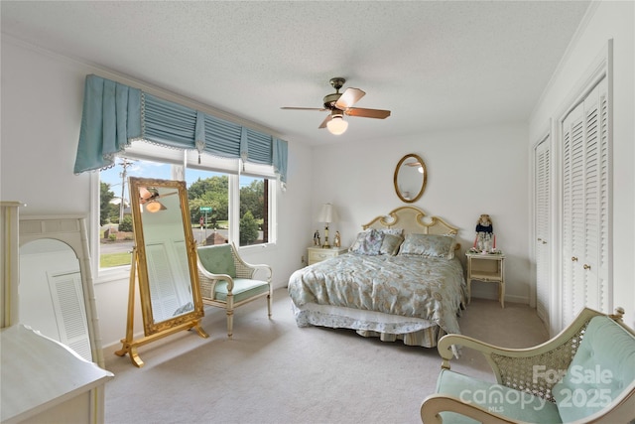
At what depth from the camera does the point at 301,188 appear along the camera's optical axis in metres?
5.50

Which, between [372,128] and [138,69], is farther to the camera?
[372,128]

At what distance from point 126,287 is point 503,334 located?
3.77 metres

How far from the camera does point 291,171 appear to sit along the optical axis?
17.1ft

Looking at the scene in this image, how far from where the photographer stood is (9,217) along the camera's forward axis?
1399 mm

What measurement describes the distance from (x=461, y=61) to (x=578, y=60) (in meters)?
0.75

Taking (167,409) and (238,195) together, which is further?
(238,195)

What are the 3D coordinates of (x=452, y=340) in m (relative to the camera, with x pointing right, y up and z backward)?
(0.69, -0.65, -1.57)

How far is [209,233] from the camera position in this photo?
3863 mm

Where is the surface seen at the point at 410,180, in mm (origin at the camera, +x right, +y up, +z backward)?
(1493, 511, -4969)

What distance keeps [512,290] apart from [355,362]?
2948 millimetres

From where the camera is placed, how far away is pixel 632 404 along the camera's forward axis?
35.9 inches

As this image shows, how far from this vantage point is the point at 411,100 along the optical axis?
339cm

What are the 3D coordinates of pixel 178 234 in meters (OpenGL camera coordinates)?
(-1.43, -0.23, -3.16)

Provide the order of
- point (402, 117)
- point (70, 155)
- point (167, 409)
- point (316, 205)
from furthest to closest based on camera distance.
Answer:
point (316, 205), point (402, 117), point (70, 155), point (167, 409)

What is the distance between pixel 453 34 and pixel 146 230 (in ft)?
9.79

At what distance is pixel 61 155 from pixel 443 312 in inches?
134

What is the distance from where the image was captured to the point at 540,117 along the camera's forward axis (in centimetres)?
346

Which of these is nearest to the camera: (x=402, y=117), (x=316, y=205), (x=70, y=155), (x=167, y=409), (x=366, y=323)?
(x=167, y=409)

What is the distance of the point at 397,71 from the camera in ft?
8.76

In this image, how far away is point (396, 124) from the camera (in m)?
4.34

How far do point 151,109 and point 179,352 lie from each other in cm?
226

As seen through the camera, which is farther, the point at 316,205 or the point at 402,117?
the point at 316,205
